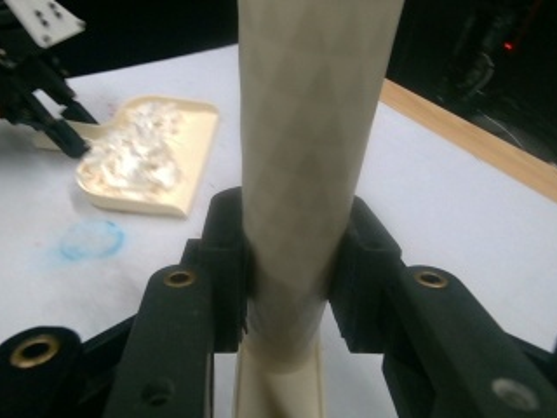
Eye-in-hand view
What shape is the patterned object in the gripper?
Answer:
It is a long cylinder that narrows slightly toward the bottom.
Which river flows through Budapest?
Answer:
The Danube flows through Budapest.
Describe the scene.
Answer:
Black gripper fingers hold a pale, upright object with a faint diamond pattern. To the left, another dark gripper holds a cream pan containing crumpled whitish bits, near a faint blue ring-shaped mark. The background beyond the work surface is dark, with a small red light at the upper right.
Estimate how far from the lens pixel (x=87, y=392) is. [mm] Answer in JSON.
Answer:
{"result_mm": 58}
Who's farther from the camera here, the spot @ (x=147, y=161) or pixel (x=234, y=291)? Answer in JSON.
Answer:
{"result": "spot @ (x=147, y=161)"}
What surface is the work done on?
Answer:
A white tabletop with a wooden edge
